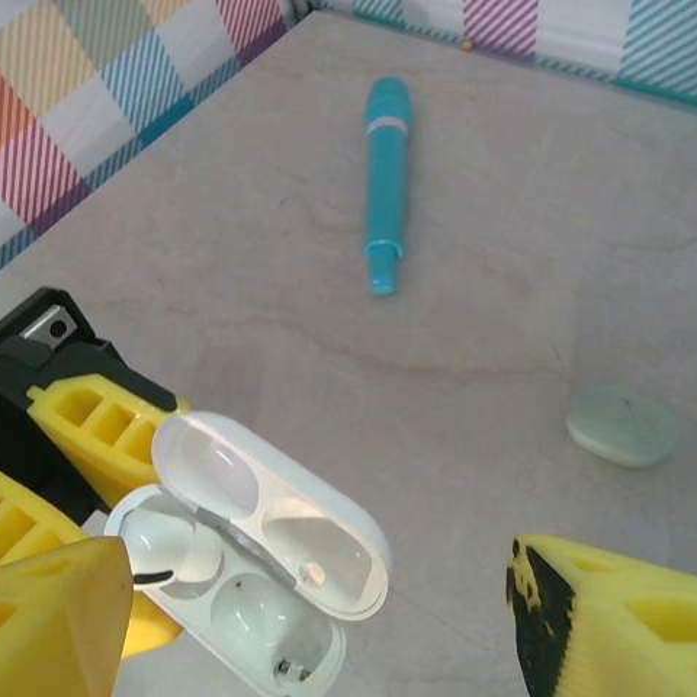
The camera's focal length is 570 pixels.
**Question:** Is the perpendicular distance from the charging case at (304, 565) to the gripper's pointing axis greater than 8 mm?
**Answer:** yes

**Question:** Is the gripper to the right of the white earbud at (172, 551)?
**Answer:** yes

